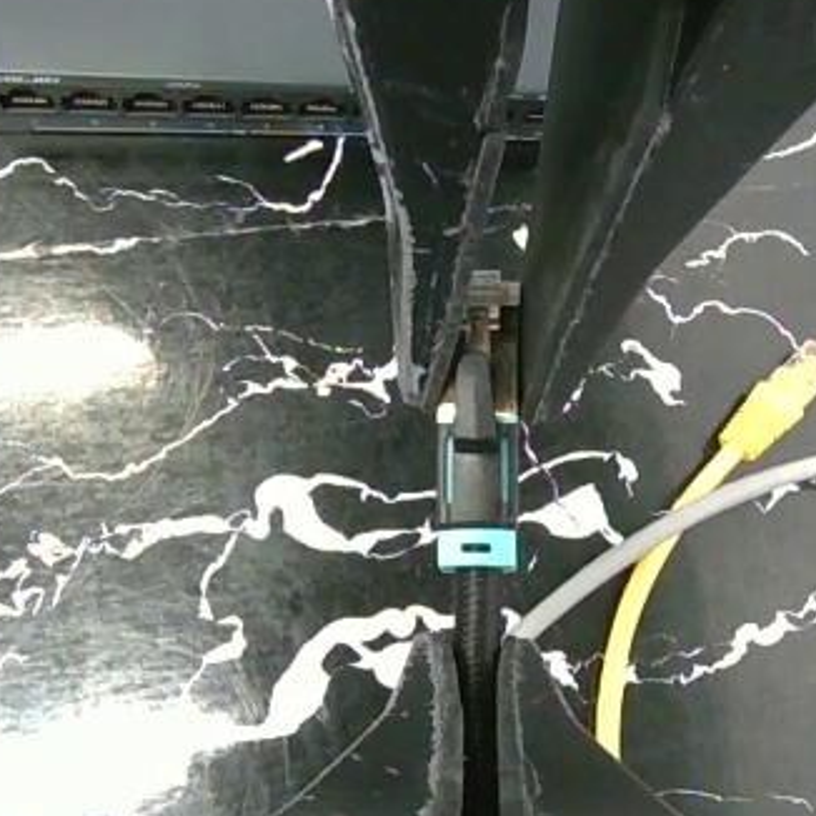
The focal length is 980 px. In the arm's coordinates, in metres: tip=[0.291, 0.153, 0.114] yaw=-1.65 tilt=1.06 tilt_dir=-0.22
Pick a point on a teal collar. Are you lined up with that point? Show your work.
Teal collar: at (476, 541)
Going straight down, the gripper lands at: (481, 661)
Error right in the picture ≈ -0.004 m
Error up in the picture ≈ 0.016 m
Picture right, in the arm's axes = (cos(yaw), sin(yaw)) = (cos(-1.65), sin(-1.65)) = (-0.079, -0.997)
Picture up, in the arm's axes = (-sin(yaw), cos(yaw)) = (0.997, -0.079)
Move = error right × picture right + error up × picture up = -0.004 × (-0.079, -0.997) + 0.016 × (0.997, -0.079) = (0.016, 0.003) m
New position = tip + move = (0.291, 0.153) + (0.016, 0.003) = (0.307, 0.156) m
Length of the move = √(0.016² + 0.003²) = 0.016 m
Lined up (within 0.02 m)? 0.016 < 0.02, so yes
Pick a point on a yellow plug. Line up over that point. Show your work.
Yellow plug: at (797, 384)
Going straight down, the gripper lands at: (481, 661)
Error right in the picture ≈ 0.114 m
Error up in the picture ≈ 0.082 m
Picture right, in the arm's axes = (cos(yaw), sin(yaw)) = (cos(-1.65), sin(-1.65)) = (-0.079, -0.997)
Picture up, in the arm's axes = (-sin(yaw), cos(yaw)) = (0.997, -0.079)
Move = error right × picture right + error up × picture up = 0.114 × (-0.079, -0.997) + 0.082 × (0.997, -0.079) = (0.073, -0.120) m
New position = tip + move = (0.291, 0.153) + (0.073, -0.120) = (0.364, 0.033) m
Length of the move = √(0.073² + (-0.120)²) = 0.140 m
Already lined up (within 0.02 m)? 0.140 ≥ 0.02, so no
